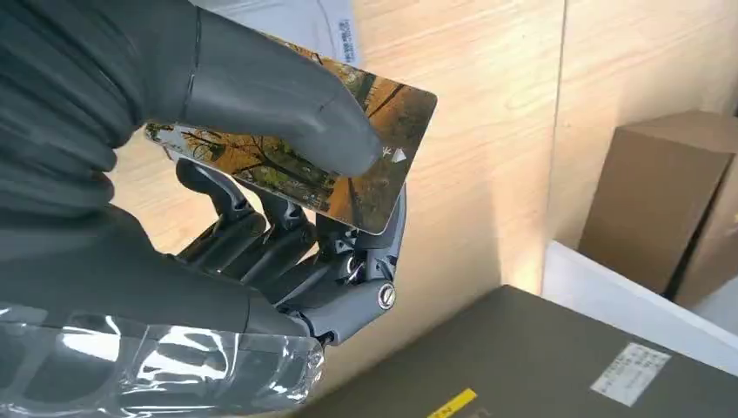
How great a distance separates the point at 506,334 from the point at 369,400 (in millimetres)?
154

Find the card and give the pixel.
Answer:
[369,193]

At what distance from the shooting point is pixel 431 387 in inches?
14.18

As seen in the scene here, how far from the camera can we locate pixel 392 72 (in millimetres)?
277

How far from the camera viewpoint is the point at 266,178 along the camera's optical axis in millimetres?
121

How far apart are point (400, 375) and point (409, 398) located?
0.100ft

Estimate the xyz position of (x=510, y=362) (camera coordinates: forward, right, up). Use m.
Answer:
(0.353, 0.132, -0.142)

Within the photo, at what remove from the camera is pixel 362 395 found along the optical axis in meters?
0.383

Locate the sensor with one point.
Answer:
[299,19]

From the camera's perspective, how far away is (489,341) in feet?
1.260

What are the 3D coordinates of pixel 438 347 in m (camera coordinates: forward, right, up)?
(0.402, 0.073, -0.146)

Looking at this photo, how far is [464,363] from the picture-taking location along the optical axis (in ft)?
1.220

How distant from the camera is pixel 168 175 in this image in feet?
0.801

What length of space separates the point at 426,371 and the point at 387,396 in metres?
0.046

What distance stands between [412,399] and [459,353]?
0.224ft

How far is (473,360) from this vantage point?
1.216 ft
